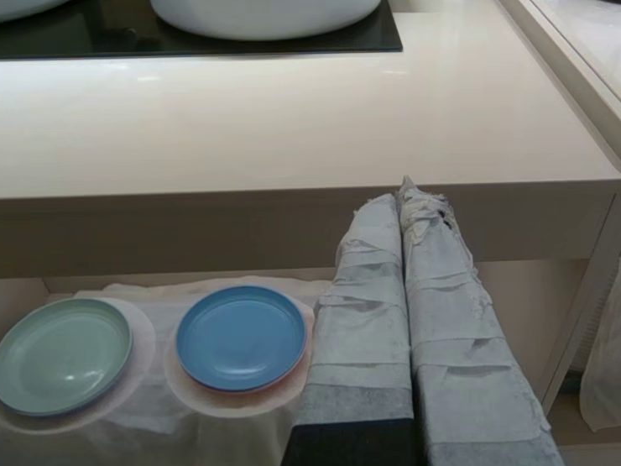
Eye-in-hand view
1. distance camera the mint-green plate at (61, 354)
Roughly 837 mm.
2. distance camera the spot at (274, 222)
Roughly 467 mm.
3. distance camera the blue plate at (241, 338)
Roughly 841 mm.
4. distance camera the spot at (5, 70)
Roughly 641 mm.
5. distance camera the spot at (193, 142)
Roughly 507 mm.
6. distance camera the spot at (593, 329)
Roughly 732 mm.
